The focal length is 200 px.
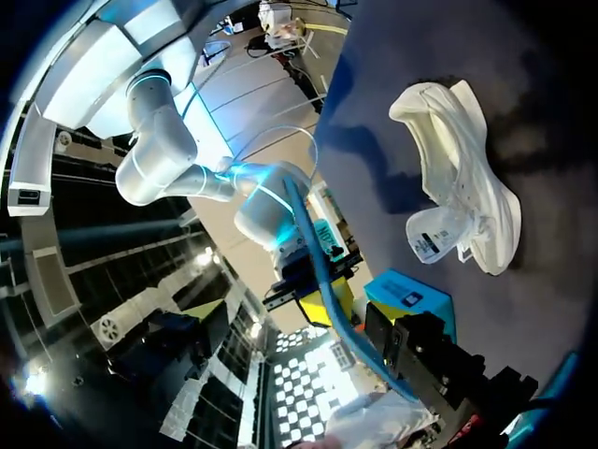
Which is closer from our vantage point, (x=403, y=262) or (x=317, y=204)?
(x=403, y=262)

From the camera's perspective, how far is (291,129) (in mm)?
2035

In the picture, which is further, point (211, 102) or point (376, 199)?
point (211, 102)

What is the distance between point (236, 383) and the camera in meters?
4.568

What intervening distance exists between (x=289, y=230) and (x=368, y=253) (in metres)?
0.655

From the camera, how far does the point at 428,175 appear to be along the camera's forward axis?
201 millimetres

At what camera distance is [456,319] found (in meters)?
0.373

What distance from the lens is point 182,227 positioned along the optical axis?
624.4 cm

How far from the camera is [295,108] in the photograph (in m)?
2.011

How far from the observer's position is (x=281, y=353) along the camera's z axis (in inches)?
245.48

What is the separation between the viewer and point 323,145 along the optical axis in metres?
0.747

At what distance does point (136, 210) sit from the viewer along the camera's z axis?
443.0cm

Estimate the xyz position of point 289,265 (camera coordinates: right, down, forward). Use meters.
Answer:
(-0.010, 0.046, 0.249)

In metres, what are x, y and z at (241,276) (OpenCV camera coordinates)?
(-0.696, 0.588, 2.349)

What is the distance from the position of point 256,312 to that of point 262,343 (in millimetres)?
1392

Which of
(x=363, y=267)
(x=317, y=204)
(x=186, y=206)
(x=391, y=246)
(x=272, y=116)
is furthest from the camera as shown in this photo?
(x=186, y=206)

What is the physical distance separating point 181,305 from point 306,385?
15.142ft

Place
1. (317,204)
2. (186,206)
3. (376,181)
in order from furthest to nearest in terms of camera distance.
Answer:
1. (186,206)
2. (317,204)
3. (376,181)

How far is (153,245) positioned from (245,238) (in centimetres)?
468.2

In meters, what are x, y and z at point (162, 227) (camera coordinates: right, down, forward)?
(-4.175, -0.044, 5.074)

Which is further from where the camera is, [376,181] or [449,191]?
[376,181]

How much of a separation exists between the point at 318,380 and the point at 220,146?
6479 mm

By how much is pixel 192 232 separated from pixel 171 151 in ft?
23.860
